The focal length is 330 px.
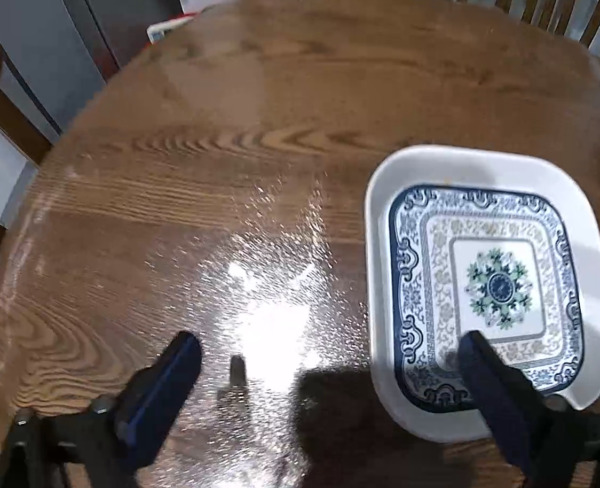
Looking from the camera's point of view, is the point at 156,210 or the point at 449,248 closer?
the point at 449,248

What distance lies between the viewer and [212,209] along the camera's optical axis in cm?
18.3

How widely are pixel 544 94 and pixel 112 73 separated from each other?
1.04 meters

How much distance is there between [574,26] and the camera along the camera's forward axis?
0.67 m

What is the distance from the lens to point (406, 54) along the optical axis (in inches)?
9.07

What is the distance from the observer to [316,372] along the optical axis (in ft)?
0.47

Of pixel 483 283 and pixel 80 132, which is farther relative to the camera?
pixel 80 132

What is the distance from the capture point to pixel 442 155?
163 millimetres

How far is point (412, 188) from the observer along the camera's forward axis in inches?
6.70

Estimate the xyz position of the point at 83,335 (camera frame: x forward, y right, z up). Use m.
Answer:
(0.159, -0.131, -0.054)

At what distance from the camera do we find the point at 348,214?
0.575ft

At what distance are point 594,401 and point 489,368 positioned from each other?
13.5 centimetres

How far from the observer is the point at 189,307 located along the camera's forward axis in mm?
162

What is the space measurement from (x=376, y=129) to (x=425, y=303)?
115 millimetres

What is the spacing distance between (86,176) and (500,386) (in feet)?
0.89

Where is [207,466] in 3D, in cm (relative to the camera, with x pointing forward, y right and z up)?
(12.9, -4.8, -10.8)

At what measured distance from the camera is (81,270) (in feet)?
0.58

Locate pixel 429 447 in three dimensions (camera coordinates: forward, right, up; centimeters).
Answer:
(12.5, 5.9, -9.7)

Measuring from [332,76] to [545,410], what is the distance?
9.37 inches

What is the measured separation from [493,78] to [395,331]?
22.9cm

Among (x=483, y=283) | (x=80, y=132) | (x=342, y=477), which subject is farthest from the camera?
(x=80, y=132)

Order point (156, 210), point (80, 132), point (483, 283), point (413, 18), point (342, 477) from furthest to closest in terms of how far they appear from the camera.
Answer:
point (413, 18) → point (80, 132) → point (156, 210) → point (483, 283) → point (342, 477)
